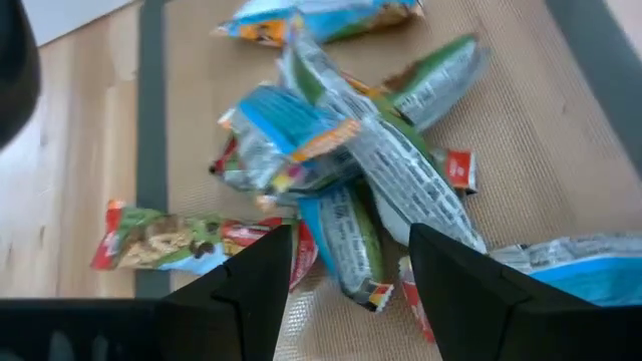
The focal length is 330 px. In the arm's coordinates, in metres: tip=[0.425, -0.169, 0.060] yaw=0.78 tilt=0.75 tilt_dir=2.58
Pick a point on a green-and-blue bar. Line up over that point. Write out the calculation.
Green-and-blue bar: pixel (345, 241)
Spot straight below the gripper: (363, 254)
Gap right in the image ≈ -0.007 m
Gap up in the image ≈ 0.006 m
Image right, in the arm's axes = (cos(yaw), sin(yaw)) = (cos(0.78), sin(0.78)) = (0.711, 0.703)
Image up, in the arm's axes = (-sin(yaw), cos(yaw)) = (-0.703, 0.711)
Move = gap right × image right + gap up × image up = -0.007 × (0.711, 0.703) + 0.006 × (-0.703, 0.711) = (-0.009, -0.001) m
Goal = tip + move = (0.425, -0.169) + (-0.009, -0.001) = (0.416, -0.170) m
Length of the move = √((-0.009)² + (-0.001)²) = 0.009 m
Lined up before the move (within 0.02 m)? 0.009 < 0.02, so yes
